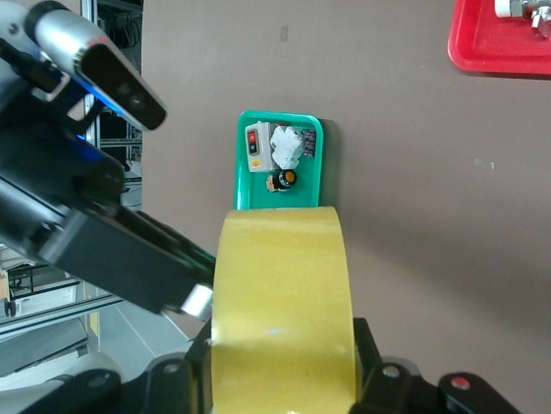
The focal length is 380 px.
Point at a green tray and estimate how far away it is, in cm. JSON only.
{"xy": [251, 196], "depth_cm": 88.0}
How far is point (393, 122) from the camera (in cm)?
61.7
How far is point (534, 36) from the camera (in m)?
0.463
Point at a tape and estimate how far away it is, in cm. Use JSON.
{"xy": [282, 328], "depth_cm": 12.9}
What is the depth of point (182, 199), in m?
1.155
